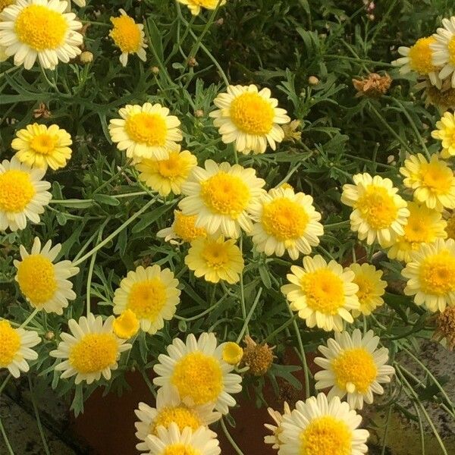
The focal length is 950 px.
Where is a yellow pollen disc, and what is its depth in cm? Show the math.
Pixel: (41, 27)
Opposite edges: (16, 20), (65, 35)
Span in pixels = √((65 - 16)² + (35 - 20)²) = 51 px
True span ≈ 2.5 cm
Depth = focal length · true span / span in pixels = 950 · 2.5 / 51 = 46.6 cm
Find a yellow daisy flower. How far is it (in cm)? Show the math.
Pixel: (221, 197)
Opposite edges: (180, 201), (264, 192)
Span in pixels = √((264 - 180)² + (201 - 192)²) = 84 px
True span ≈ 3.8 cm
Depth = focal length · true span / span in pixels = 950 · 3.8 / 84 = 43.0 cm
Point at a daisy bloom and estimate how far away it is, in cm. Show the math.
Pixel: (322, 428)
Opposite edges: (281, 427), (367, 431)
Span in pixels = √((367 - 281)² + (431 - 427)²) = 86 px
True span ≈ 3.7 cm
Depth = focal length · true span / span in pixels = 950 · 3.7 / 86 = 40.9 cm
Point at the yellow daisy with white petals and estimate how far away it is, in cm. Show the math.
Pixel: (199, 372)
Opposite edges: (167, 351), (235, 402)
Span in pixels = √((235 - 167)² + (402 - 351)²) = 85 px
True span ≈ 3.8 cm
Depth = focal length · true span / span in pixels = 950 · 3.8 / 85 = 42.5 cm
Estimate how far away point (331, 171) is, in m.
0.533
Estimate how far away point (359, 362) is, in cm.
43.8
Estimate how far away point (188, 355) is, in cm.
42.9
